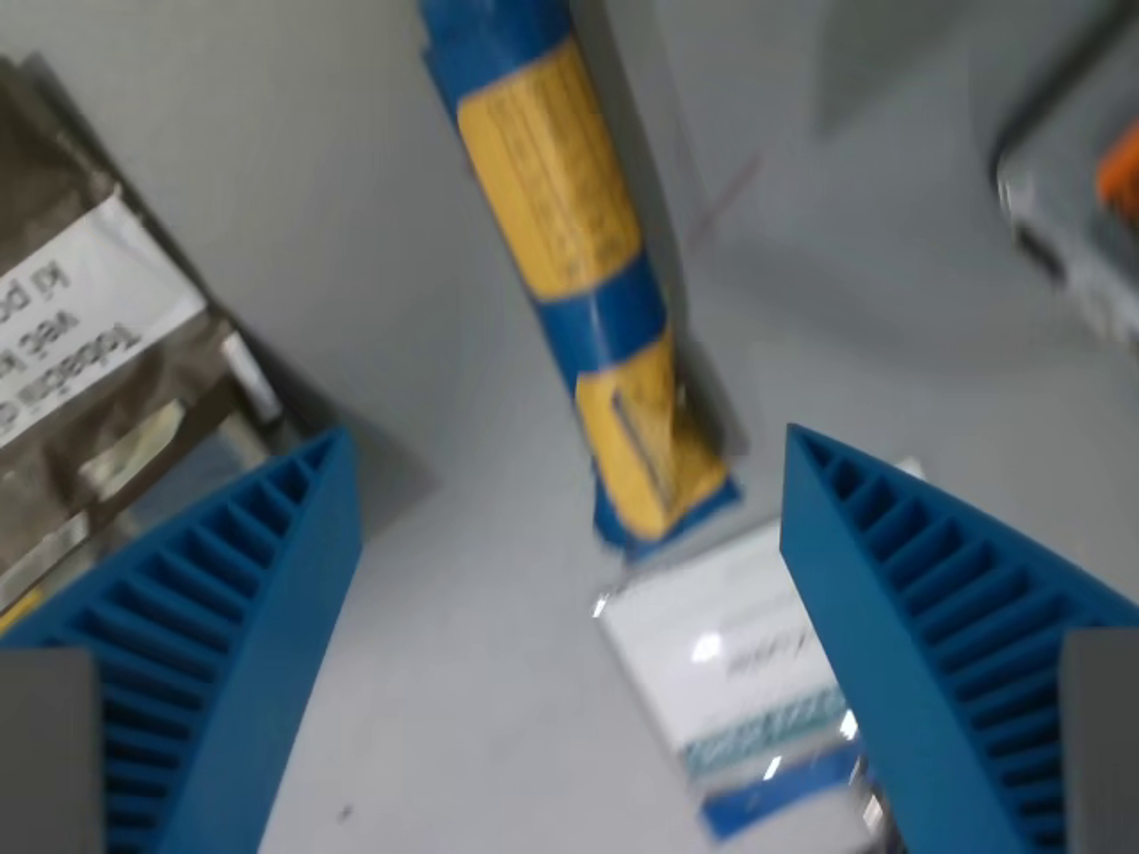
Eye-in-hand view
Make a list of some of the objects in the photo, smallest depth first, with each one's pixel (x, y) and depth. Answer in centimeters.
blue and yellow tube: [511, 75]; 23.9 cm
gray and orange object: [1065, 164]; 26.2 cm
brown tobacco pouch: [114, 365]; 29.6 cm
white and blue packet: [721, 646]; 33.3 cm

